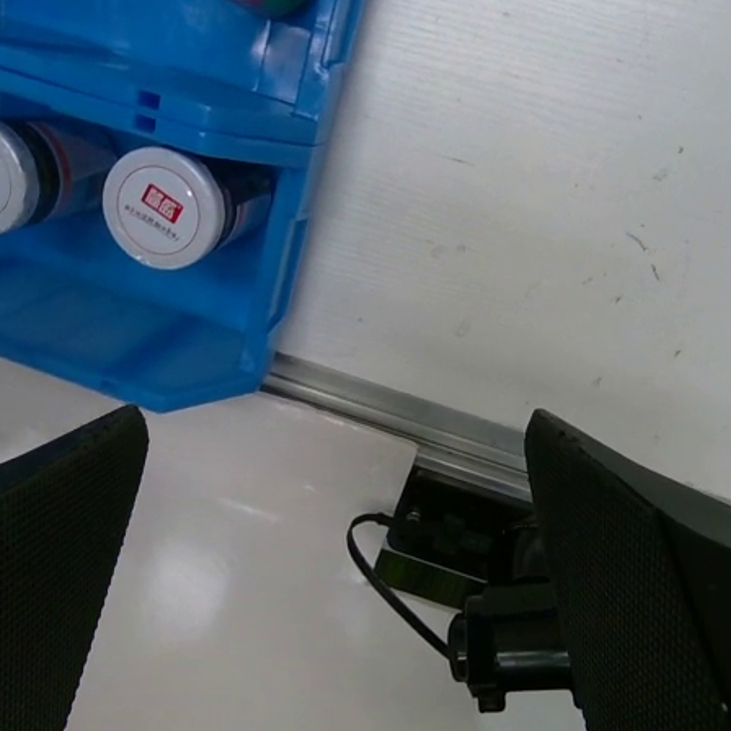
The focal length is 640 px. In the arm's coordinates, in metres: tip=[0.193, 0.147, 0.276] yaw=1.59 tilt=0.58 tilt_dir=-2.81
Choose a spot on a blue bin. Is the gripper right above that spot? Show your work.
Blue bin: at (101, 38)
Going straight down, the gripper lands at: (436, 237)
Error right in the image ~ -0.208 m
Error up in the image ~ 0.115 m
Image right, in the arm's axes = (cos(yaw), sin(yaw)) = (cos(1.59), sin(1.59)) = (-0.019, 1.000)
Image up, in the arm's axes = (-sin(yaw), cos(yaw)) = (-1.000, -0.019)
Move = error right * image right + error up * image up = -0.208 * (-0.019, 1.000) + 0.115 * (-1.000, -0.019) = (-0.111, -0.210) m
Target = tip + move = (0.193, 0.147) + (-0.111, -0.210) = (0.082, -0.063) m
Length of the move = sqrt((-0.111)**2 + (-0.210)**2) = 0.238 m
Lined up (within 0.02 m)? 0.238 >= 0.02, so no
